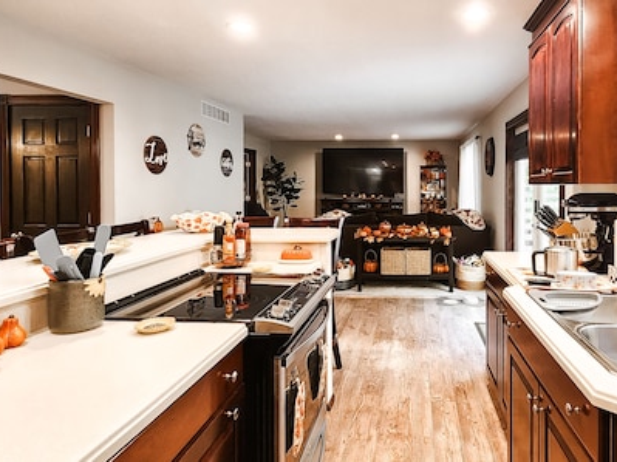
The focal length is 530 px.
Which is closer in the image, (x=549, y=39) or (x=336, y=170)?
(x=549, y=39)

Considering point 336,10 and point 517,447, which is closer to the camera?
point 517,447

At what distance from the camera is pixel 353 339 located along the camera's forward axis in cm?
451

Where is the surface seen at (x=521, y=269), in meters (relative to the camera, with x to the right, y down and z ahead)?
(1.13, 0.20, 2.69)

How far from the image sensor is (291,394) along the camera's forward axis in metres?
1.78

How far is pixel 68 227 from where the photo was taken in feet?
15.6

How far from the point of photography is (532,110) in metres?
3.13

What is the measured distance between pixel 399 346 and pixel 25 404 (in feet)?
11.6

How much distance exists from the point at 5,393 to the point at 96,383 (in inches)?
6.6

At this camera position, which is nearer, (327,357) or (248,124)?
(327,357)

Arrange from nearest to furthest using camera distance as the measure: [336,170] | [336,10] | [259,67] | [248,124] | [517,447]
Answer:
[517,447] → [336,10] → [259,67] → [248,124] → [336,170]

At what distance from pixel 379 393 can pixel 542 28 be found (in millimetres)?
2387

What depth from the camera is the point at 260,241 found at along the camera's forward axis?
121 inches

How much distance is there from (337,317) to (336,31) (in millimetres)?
2811

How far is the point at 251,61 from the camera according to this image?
4422 millimetres

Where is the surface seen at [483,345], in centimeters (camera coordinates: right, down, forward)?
(143, 94, 420)

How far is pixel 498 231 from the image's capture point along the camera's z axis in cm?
655

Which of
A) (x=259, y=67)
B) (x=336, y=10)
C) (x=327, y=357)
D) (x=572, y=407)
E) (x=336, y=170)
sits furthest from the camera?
(x=336, y=170)

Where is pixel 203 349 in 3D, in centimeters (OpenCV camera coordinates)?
(-27, 31, 139)

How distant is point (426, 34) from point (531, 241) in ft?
9.05

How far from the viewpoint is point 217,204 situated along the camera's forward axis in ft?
21.8

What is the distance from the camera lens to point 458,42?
12.3 ft

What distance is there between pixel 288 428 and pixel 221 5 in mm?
2460
